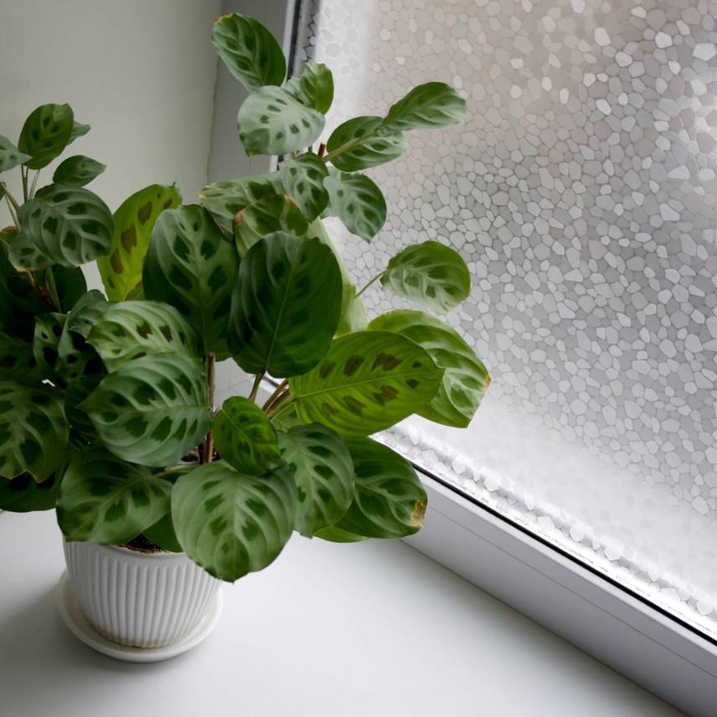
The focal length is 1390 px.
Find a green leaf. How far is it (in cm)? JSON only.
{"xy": [366, 383], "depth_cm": 101.8}
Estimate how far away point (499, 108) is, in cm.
122.1
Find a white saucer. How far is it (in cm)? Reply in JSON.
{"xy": [127, 651], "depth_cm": 120.5}
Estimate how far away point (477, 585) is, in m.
1.373
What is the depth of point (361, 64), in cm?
132.3
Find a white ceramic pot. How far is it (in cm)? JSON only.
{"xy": [139, 593], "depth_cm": 113.7}
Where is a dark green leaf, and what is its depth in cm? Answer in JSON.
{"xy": [193, 272], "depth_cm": 102.1}
